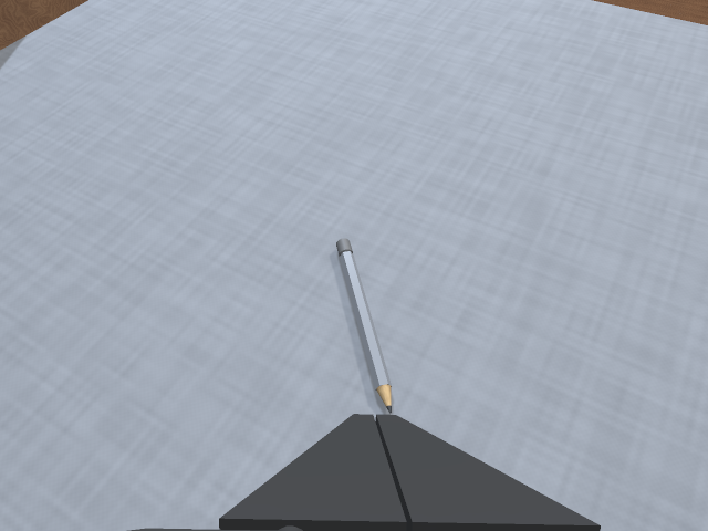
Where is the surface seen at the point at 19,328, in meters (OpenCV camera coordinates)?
(-0.163, 0.030, 0.271)

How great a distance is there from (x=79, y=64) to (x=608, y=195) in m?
0.378

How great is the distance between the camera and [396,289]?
0.288 metres

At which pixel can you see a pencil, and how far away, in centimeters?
(365, 323), 26.7 centimeters

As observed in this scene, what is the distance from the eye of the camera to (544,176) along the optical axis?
34.3 centimetres

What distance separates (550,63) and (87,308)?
349 millimetres

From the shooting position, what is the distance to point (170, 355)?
263 millimetres

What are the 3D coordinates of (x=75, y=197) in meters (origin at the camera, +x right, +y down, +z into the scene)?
(-0.163, -0.040, 0.330)

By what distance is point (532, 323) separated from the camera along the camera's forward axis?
0.906 ft

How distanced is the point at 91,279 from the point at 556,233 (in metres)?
0.247

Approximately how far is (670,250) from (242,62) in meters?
0.308

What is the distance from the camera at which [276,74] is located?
16.21 inches

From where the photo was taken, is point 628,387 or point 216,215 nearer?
point 628,387

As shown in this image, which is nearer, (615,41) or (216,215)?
(216,215)

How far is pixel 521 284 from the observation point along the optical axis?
29.1 centimetres

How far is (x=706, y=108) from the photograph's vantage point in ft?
1.263

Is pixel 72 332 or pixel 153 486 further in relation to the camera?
pixel 72 332

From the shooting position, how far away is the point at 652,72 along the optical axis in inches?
16.23
